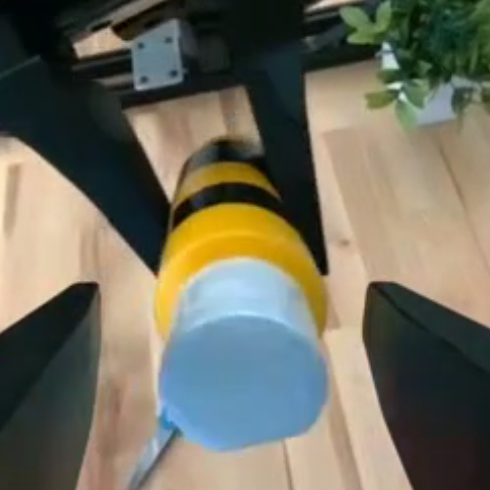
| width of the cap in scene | 0.025 m |
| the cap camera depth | 0.105 m |
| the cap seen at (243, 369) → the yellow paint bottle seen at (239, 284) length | 0.015 m |
